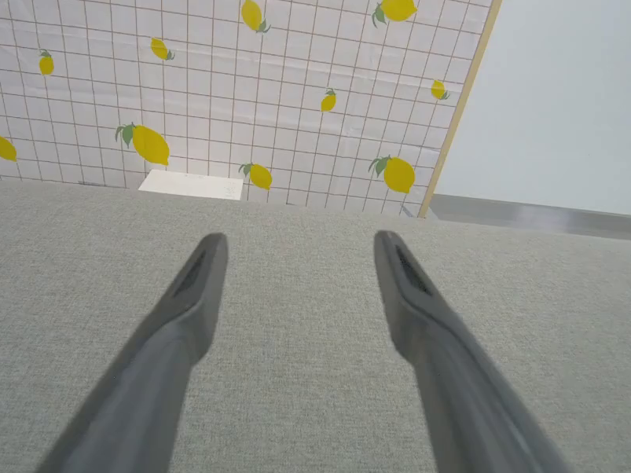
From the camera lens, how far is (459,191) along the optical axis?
1.20m

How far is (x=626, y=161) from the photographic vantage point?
1.20 m

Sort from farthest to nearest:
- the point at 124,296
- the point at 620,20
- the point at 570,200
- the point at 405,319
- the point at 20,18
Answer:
the point at 570,200, the point at 620,20, the point at 20,18, the point at 124,296, the point at 405,319

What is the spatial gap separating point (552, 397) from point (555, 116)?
3.544 feet

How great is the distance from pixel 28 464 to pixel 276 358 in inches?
5.20

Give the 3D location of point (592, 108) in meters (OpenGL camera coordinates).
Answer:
(0.770, 0.358, -1.088)

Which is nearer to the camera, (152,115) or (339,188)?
(152,115)

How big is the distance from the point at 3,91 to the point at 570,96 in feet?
4.61

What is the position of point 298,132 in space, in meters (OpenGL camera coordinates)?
(-0.038, 0.239, -0.864)

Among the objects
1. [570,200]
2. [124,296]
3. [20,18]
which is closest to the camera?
[124,296]

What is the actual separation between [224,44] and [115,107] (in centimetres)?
28.0

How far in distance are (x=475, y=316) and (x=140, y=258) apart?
0.869 ft

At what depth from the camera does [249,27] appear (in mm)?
732

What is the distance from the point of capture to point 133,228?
330mm

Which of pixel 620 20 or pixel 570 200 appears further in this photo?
pixel 570 200

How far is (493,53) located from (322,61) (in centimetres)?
48.9

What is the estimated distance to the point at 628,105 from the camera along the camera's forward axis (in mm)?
1094

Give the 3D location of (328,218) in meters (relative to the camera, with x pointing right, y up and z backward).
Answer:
(0.013, 0.019, -0.407)

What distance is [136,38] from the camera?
28.28 inches

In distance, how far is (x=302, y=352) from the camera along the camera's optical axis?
0.24 metres

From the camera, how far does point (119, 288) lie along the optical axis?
0.867 feet

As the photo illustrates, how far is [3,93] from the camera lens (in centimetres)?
75.2

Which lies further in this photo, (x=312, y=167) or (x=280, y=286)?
(x=312, y=167)
